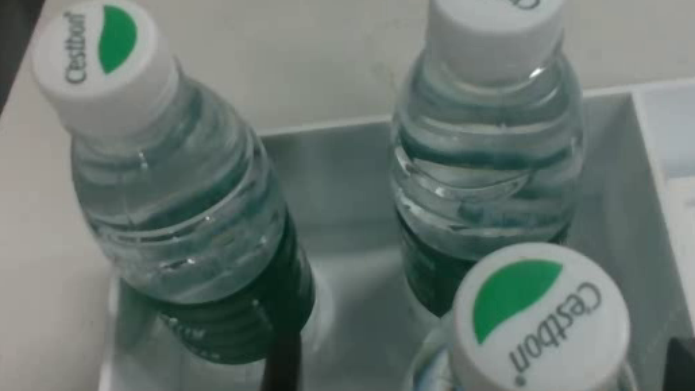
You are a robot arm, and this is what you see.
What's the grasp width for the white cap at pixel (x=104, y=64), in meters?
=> 0.030
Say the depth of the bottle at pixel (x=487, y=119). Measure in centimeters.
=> 21.4
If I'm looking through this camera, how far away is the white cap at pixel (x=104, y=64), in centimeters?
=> 19.2
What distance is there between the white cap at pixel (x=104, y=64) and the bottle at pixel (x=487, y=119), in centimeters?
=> 9.7
